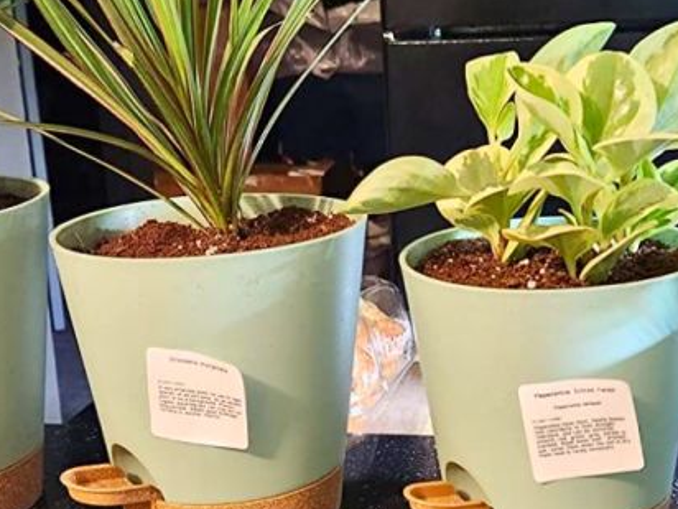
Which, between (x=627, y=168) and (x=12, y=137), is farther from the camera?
(x=12, y=137)

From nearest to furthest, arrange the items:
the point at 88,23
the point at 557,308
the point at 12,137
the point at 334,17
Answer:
1. the point at 557,308
2. the point at 88,23
3. the point at 12,137
4. the point at 334,17

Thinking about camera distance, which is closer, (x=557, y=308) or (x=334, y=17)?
(x=557, y=308)

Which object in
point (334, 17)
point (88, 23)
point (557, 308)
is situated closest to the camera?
point (557, 308)

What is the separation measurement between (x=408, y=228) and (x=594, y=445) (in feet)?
4.25

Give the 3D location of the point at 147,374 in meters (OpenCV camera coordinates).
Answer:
(-0.11, 0.07, 0.62)

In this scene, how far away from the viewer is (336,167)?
11.2ft

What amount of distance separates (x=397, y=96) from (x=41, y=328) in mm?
1150

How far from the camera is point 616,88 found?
547mm

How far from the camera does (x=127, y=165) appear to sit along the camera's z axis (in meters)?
4.22

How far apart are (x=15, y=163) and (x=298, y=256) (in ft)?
6.86

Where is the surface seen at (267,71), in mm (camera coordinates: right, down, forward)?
(-42, -107, 628)

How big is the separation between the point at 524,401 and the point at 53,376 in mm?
2179

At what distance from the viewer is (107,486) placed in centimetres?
66

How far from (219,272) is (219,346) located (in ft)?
0.14

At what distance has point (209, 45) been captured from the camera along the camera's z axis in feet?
2.03

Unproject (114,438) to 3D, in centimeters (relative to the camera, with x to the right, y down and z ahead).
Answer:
(-13, 11, 66)

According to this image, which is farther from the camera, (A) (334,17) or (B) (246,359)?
(A) (334,17)

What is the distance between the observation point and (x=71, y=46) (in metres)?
0.61

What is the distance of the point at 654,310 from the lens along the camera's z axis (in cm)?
56

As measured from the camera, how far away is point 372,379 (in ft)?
3.41

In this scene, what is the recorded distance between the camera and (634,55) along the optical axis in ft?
1.86

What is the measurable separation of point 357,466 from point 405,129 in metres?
1.10
